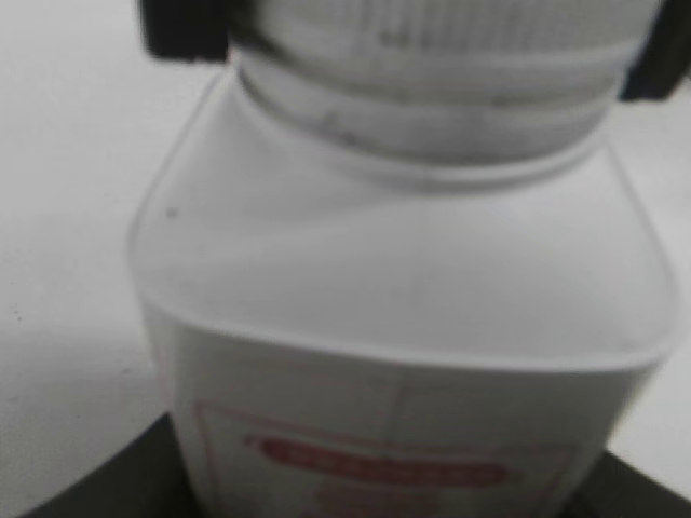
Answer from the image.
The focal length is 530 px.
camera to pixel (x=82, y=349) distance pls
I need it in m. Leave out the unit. 0.146
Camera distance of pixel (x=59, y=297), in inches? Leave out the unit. 6.3
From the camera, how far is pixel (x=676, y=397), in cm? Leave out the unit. 14.7
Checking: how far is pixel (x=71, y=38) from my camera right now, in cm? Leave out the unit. 30.2
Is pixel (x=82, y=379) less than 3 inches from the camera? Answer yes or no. no
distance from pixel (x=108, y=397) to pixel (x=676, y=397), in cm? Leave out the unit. 15.1
